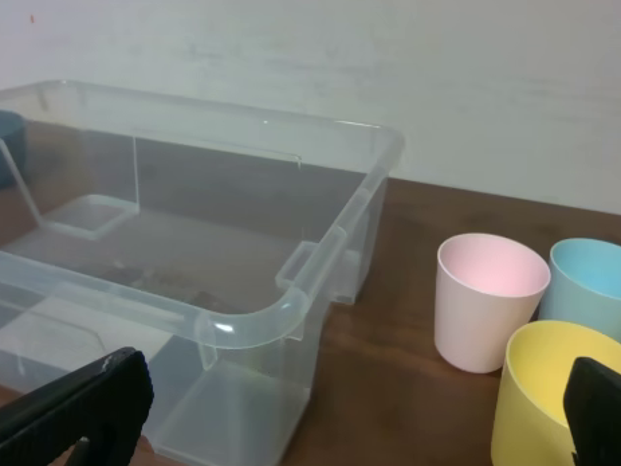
distance from camera to the spot at <90, 28>: 65.5 centimeters
the spot at <319, 22> distance from lens: 53.2 centimeters
camera-to-spot at <534, 426> distance: 19.7 centimeters
distance from camera to the spot at <22, 62>: 73.1 centimeters
estimated depth of the spot at <394, 28>: 50.3 centimeters
farther target (the spot at <295, 129>, the spot at <432, 74>): the spot at <432, 74>
measured distance the spot at <22, 62> to the spot at <90, 28>: 16.1 centimeters
